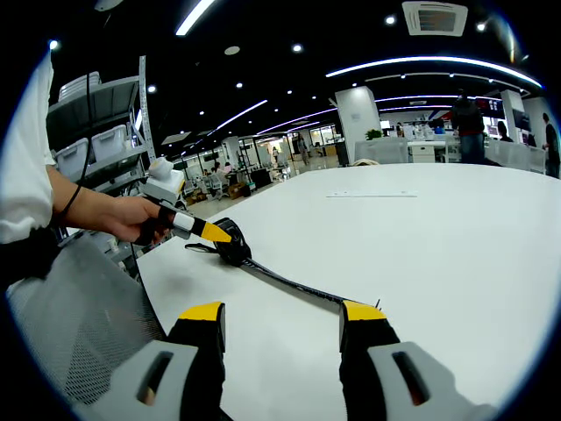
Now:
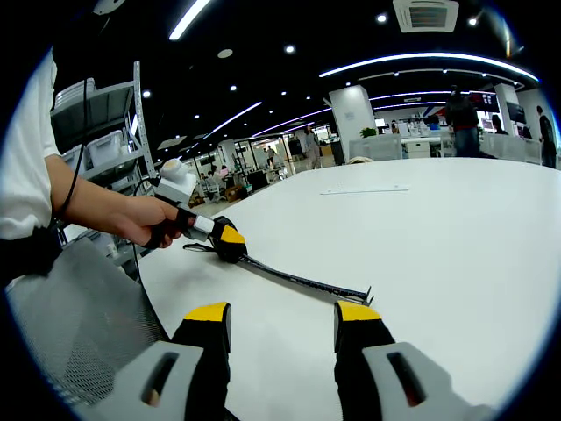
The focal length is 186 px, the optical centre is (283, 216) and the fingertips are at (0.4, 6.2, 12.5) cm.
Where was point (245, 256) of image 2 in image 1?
[249, 260]
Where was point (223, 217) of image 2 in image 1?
[227, 218]
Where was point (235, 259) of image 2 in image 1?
[238, 262]
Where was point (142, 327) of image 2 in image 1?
[142, 328]
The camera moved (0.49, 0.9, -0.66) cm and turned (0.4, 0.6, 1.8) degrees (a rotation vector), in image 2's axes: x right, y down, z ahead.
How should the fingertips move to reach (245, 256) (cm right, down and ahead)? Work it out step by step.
In image 1: (249, 260)
Lens distortion: small
With the camera's turn undone = (249, 260) rotated by (-0.4, -0.6, -1.8) degrees = (248, 263)
Disparity in y = 263 − 256 = 7 px, too small to triangulate
Depth by eye ≈ 33.8 cm
Right of the camera ≈ -7.0 cm
Down from the camera ≈ 7.4 cm
From the fingertips = (right, down, depth) − fingertips = (-7.0, 7.4, 33.8) − (0.4, 6.2, 12.5) = (-7.4, 1.2, 21.3) cm
Between the fingers? no
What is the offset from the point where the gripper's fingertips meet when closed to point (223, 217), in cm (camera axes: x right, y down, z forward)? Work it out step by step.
In image 1: (227, 218)
Lens distortion: small
With the camera's turn undone = (227, 218) rotated by (-0.4, -0.6, -1.8) degrees = (225, 221)
Disparity in y = 221 − 217 = 4 px, too small to triangulate
Depth by eye ≈ 35.4 cm
Right of the camera ≈ -11.8 cm
Down from the camera ≈ 0.0 cm
From the fingertips = (right, down, depth) − fingertips = (-11.8, 0.0, 35.4) − (0.4, 6.2, 12.5) = (-12.2, -6.2, 22.9) cm
Between the fingers? no
